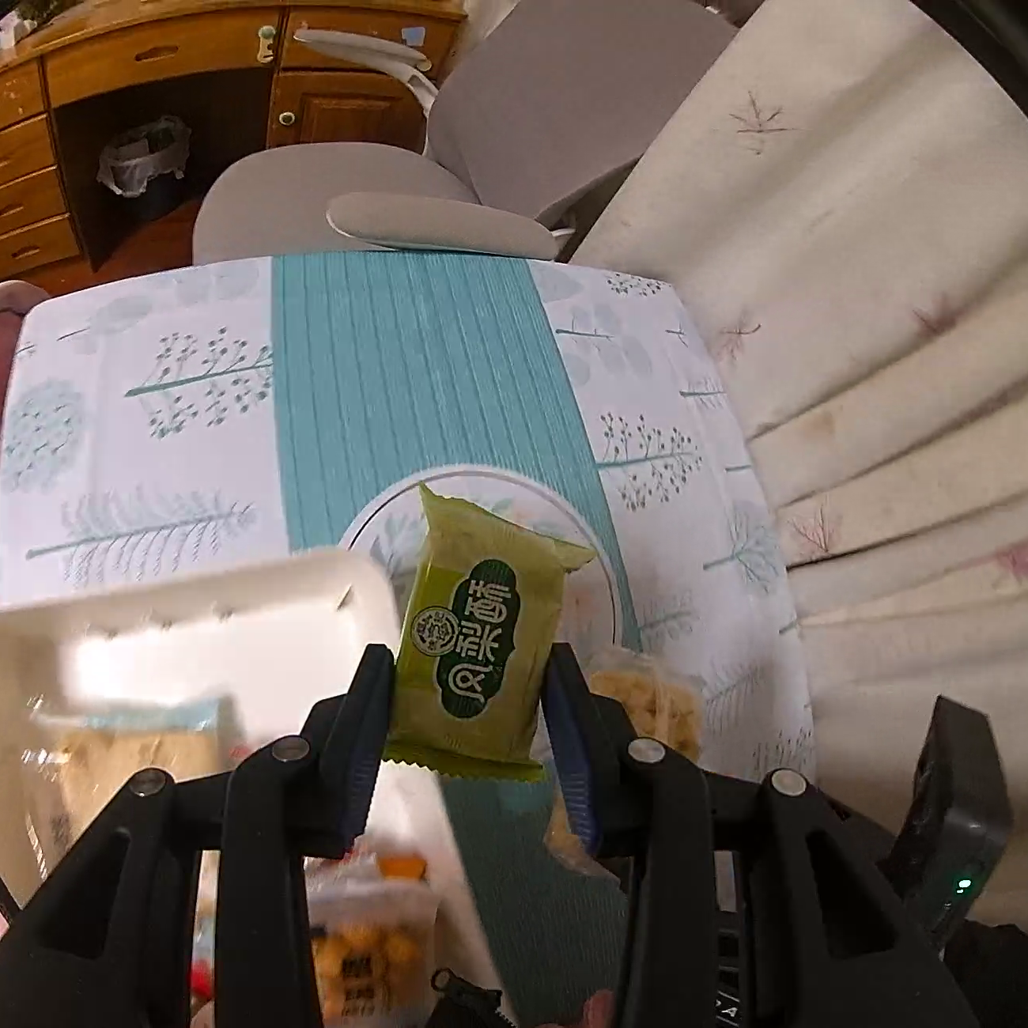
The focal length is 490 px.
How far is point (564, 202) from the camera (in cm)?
45.4
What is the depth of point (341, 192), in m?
0.605
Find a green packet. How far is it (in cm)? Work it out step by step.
Position in the image: (483, 615)
Edges: (445, 773), (507, 521)
Size in pixels = sqrt((507 - 445)^2 + (773 - 521)^2) = 260 px
True size ≈ 6.4 cm
Distance = focal length * true size / size in pixels = 490 * 6.4 / 260 = 12.1 cm
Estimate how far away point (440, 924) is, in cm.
20.8
